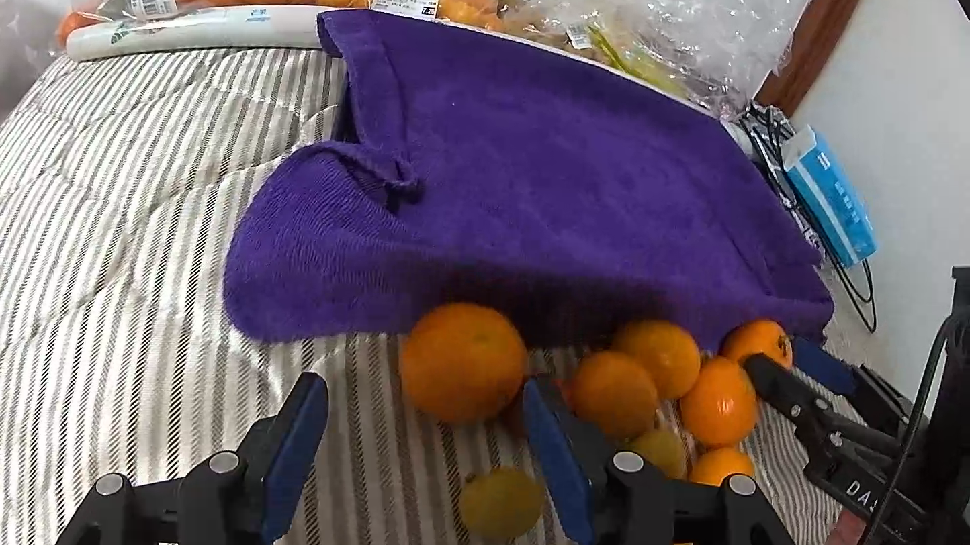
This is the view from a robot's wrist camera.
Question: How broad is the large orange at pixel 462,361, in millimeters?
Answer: Probably around 40 millimeters.

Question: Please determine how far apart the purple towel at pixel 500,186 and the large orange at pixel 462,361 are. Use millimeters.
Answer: Approximately 111 millimeters.

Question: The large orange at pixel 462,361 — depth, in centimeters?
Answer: That's 12.0 centimeters.

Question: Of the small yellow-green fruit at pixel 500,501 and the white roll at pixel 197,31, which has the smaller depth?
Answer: The small yellow-green fruit, I think.

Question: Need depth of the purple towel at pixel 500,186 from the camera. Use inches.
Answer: Somewhere near 8.0 inches.

